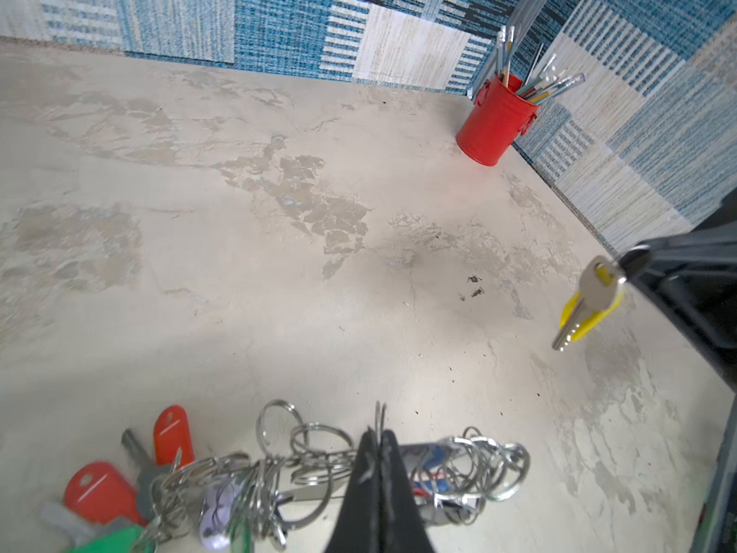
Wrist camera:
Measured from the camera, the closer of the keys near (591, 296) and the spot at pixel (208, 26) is the keys near (591, 296).
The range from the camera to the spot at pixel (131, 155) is 302 mm.
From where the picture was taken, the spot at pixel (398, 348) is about 295 mm away.
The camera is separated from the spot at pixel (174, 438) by 201 mm.
